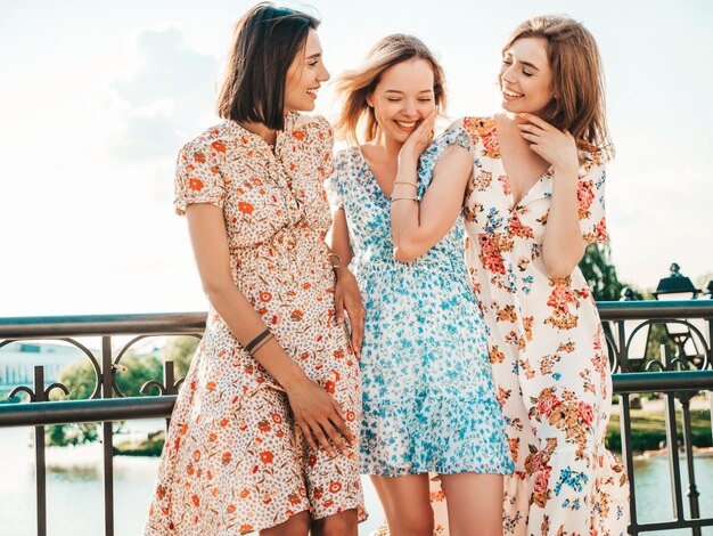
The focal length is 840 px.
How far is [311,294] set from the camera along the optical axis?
211 centimetres

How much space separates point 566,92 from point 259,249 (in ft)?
3.46

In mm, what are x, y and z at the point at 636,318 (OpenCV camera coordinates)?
(1004, 182, 3012)

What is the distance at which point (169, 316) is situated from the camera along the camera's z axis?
2.48m

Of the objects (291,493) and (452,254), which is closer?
(291,493)

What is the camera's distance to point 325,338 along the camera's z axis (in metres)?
2.11

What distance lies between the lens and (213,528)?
1.92m

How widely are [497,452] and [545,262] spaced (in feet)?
1.89

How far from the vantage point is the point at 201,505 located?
1.96 metres

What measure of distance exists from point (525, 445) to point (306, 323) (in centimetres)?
83

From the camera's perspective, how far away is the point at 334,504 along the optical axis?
6.41 ft

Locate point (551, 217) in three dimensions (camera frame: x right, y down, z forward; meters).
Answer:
(0.56, -0.15, 2.41)

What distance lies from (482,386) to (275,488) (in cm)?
70

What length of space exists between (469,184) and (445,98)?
325 mm

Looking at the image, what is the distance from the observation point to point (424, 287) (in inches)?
92.6

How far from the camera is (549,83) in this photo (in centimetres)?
249

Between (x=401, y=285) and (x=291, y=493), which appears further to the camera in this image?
(x=401, y=285)

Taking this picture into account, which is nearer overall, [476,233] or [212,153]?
[212,153]

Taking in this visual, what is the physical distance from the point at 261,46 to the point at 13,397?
1306 mm

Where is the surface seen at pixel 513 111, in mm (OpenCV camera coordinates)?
(471, -471, 2523)

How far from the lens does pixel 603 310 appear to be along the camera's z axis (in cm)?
294
